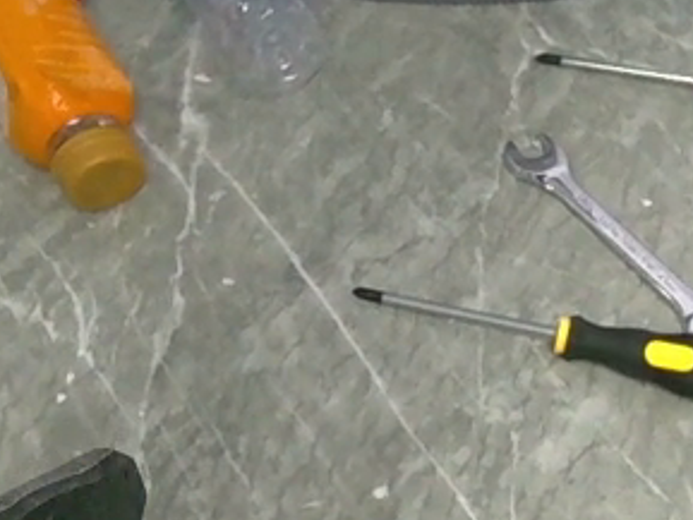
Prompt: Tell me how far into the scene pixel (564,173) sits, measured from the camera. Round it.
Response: The camera is 55 centimetres from pixel (564,173).

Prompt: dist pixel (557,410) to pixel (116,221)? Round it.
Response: Roughly 23 centimetres.

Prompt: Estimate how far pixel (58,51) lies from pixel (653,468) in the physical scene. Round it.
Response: Looks like 34 centimetres.

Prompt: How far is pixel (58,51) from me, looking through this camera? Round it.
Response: Maybe 52 centimetres.

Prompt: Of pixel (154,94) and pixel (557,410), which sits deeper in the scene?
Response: Pixel (154,94) is the farther one.

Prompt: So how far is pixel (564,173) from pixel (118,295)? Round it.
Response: Roughly 24 centimetres in a straight line.

